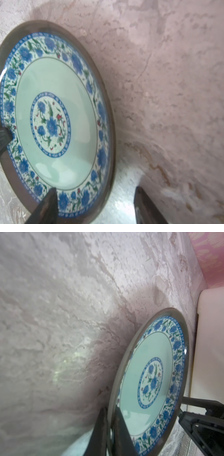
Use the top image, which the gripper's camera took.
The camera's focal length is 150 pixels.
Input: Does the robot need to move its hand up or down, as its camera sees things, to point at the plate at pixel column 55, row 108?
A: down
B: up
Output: B
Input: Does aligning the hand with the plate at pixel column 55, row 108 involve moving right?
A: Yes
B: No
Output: B
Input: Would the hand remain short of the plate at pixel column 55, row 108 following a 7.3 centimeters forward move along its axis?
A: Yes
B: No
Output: B
